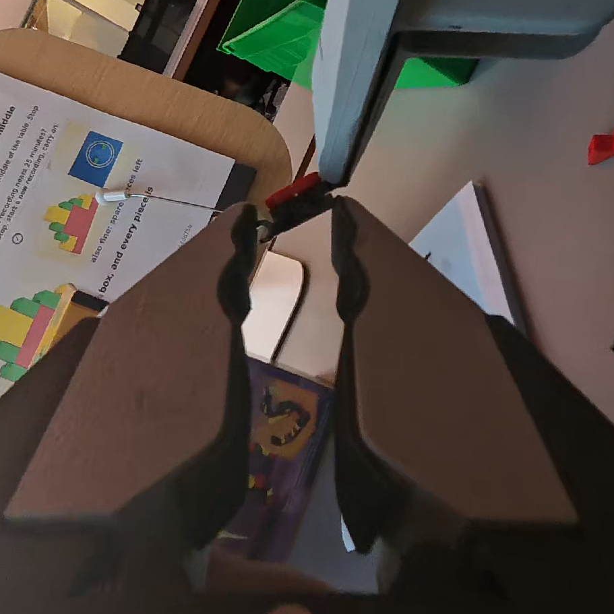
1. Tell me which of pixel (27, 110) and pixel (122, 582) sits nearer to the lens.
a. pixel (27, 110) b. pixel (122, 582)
b
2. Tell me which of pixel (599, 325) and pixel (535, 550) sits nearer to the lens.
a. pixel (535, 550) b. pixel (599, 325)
a
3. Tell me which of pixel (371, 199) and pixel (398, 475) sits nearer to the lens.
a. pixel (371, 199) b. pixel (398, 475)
b
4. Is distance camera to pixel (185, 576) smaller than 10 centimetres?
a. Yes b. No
a
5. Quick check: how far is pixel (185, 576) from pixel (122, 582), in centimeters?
0.8 centimetres
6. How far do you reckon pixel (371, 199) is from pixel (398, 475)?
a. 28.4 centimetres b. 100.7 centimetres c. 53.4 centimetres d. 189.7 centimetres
a
